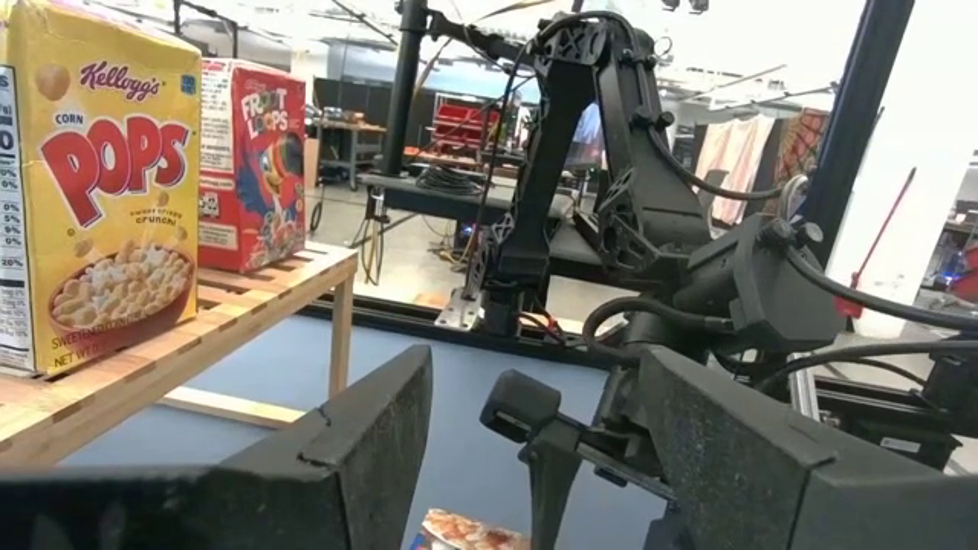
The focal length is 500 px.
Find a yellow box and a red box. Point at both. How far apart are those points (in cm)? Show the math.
Yellow box: pixel (100, 78), depth: about 16.6 cm
Red box: pixel (252, 124), depth: about 28.8 cm
Difference across the image: about 2.4 cm
Depth difference = 28.8 - 16.6 = 12.2 cm
Straight-line distance = sqrt(difference across the image^2 + depth difference^2) = sqrt(2.4^2 + 12.2^2) = 12.4 cm
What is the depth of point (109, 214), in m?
0.18
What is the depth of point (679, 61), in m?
4.77
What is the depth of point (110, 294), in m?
0.18
